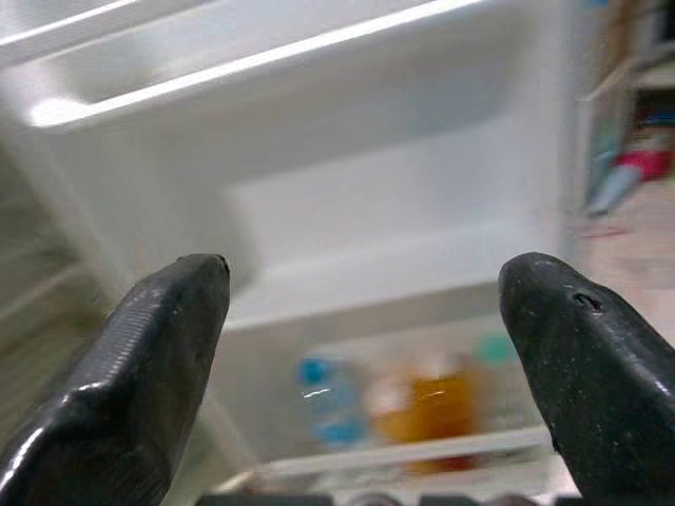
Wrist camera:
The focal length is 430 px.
(1) How far from the orange drink bottle located at (427, 406) is the point at (526, 273) in centimetres? Tell me briefly.
Solution: Around 43.8 centimetres.
(2) Has the orange drink bottle located at (427, 406) got more than 60 centimetres of space between it and the camera? Yes or no?
Solution: No.
(3) What depth does the camera see the point at (117, 175) at in centimetres? Tell me briefly.
Solution: Estimated at 34.4 centimetres.
(4) What's the depth of the point at (563, 109) in this frame in centimetres? Tell me briefly.
Solution: Depth: 27.8 centimetres.
